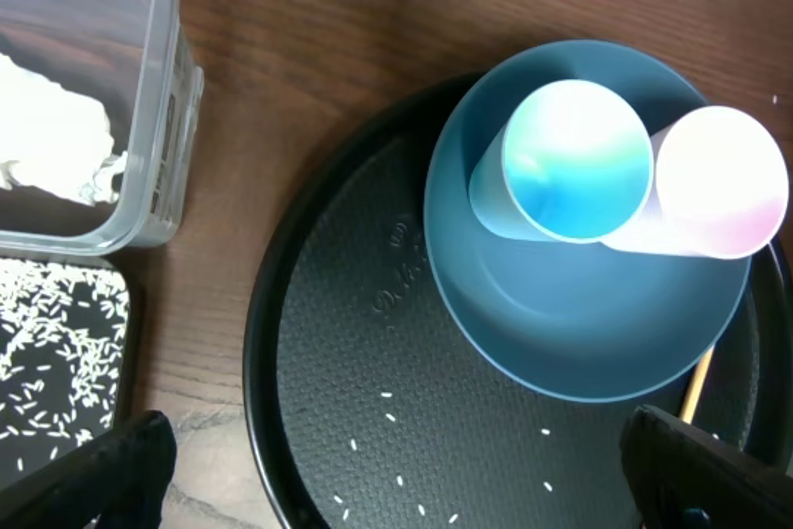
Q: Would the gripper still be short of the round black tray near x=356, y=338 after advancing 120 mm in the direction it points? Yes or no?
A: Yes
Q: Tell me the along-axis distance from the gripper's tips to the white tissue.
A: Around 166 mm
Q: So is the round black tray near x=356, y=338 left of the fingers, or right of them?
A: Left
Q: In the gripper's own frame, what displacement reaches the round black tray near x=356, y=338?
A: Left by 26 mm, down by 91 mm and forward by 164 mm
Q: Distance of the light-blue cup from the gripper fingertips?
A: Around 212 mm
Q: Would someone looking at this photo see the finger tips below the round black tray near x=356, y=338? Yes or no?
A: Yes
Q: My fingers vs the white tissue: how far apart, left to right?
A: Left by 177 mm
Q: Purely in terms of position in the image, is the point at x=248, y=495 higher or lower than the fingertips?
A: Lower
